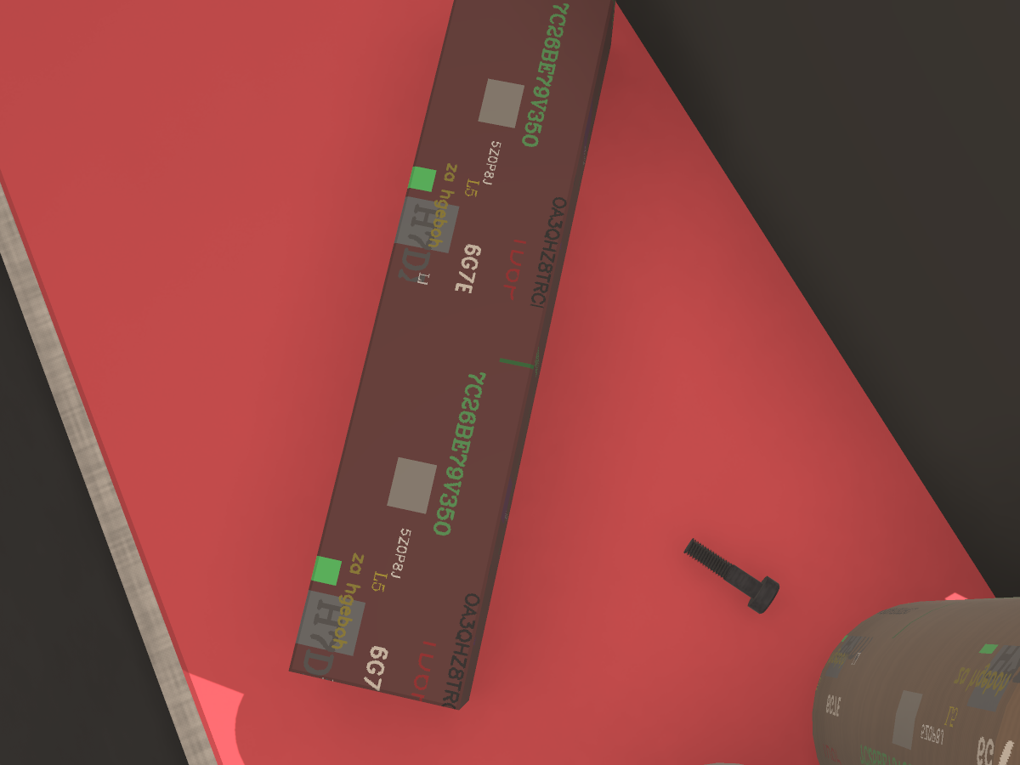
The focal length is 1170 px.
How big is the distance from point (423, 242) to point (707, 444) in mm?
95

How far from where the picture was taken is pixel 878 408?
0.316 metres

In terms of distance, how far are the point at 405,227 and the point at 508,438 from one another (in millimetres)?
60

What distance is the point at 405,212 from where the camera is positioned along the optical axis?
11.70 inches

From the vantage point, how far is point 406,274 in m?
0.294

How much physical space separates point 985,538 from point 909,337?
0.195 feet

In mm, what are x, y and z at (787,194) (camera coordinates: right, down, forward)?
(71, -48, 298)

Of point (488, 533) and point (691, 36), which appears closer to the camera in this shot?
point (488, 533)

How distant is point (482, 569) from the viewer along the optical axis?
0.914 feet

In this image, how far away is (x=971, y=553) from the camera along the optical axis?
1.011ft

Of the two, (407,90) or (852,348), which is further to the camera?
(407,90)

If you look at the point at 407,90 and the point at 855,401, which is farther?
the point at 407,90

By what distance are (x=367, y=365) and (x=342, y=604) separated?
59 millimetres

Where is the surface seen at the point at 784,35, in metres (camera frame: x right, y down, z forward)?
(0.059, -0.075, 0.252)

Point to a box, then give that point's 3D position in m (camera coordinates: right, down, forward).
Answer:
(456, 352), at (-0.013, -0.007, 0.289)

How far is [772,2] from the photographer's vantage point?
9.83 inches

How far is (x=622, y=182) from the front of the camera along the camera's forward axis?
334 mm

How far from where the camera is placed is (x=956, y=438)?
0.911 feet
